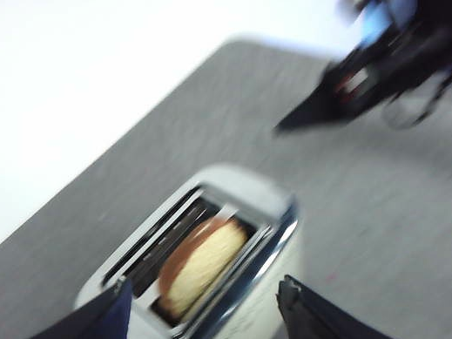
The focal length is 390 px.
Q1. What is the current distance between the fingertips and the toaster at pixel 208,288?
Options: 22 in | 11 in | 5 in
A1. 11 in

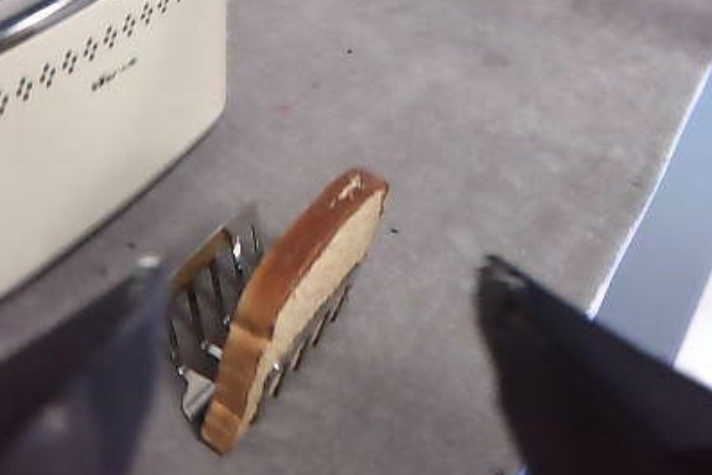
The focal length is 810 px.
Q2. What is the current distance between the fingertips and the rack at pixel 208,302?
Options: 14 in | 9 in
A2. 14 in

